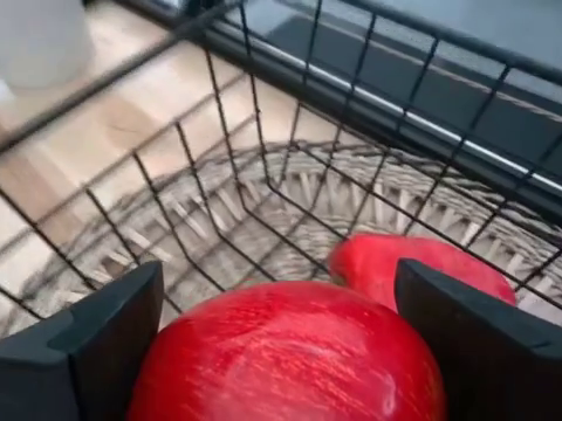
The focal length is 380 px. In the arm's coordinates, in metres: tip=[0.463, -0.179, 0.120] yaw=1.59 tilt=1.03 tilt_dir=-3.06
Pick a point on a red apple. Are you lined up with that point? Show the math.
Red apple: pixel (292, 350)
Going straight down, the gripper lands at: (280, 381)
Offset right in the picture ≈ 0.002 m
Offset up in the picture ≈ -0.030 m (measured parallel to the ground, though from here the point appears above the landing spot)
Picture right, in the arm's axes = (cos(yaw), sin(yaw)) = (cos(1.59), sin(1.59)) = (-0.019, 1.000)
Picture up, in the arm's axes = (-sin(yaw), cos(yaw)) = (-1.000, -0.019)
Move = offset right · picture right + offset up · picture up = 0.002 · (-0.019, 1.000) + (-0.030) · (-1.000, -0.019) = (0.030, 0.003) m
Goal = tip + move = (0.463, -0.179) + (0.030, 0.003) = (0.493, -0.176) m
Distance to move = √(0.030² + 0.003²) = 0.030 m
Lined up (within 0.02 m)? 0.030 ≥ 0.02, so no
